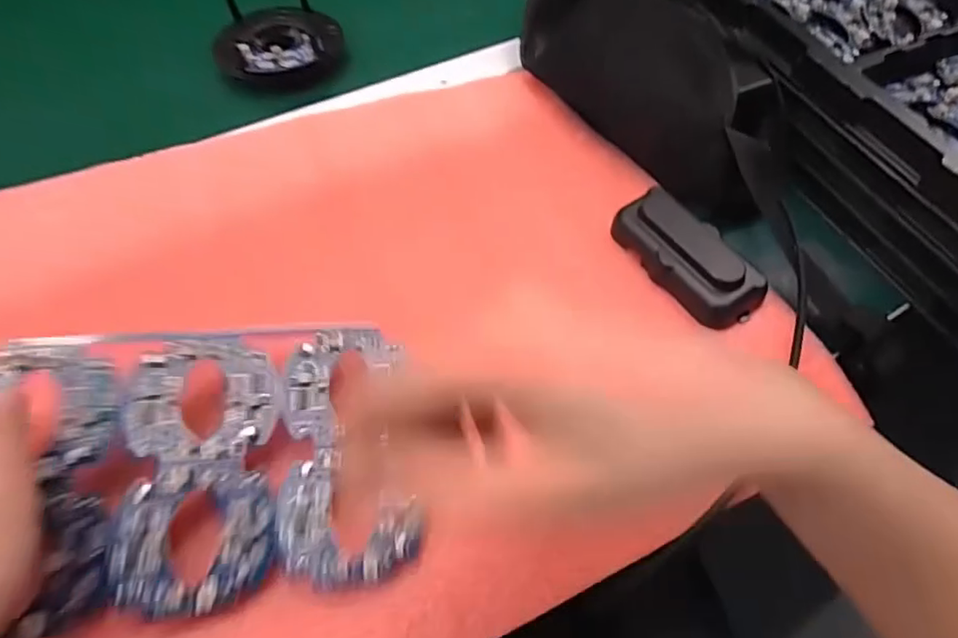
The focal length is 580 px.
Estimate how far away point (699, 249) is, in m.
0.363
